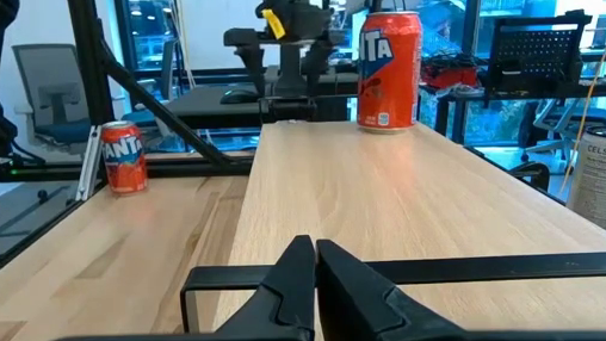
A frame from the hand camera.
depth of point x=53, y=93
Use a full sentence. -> Relative to the camera, point x=53, y=93 sits at a depth of 2.47 m.
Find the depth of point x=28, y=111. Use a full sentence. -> In this image, the depth of point x=28, y=111 is roughly 2.44 m.
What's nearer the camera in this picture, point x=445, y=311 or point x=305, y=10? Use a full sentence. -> Looking at point x=445, y=311 and point x=305, y=10, what sits nearer the lens is point x=445, y=311.
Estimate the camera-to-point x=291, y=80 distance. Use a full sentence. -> Point x=291, y=80 lies at roughly 0.67 m from the camera.
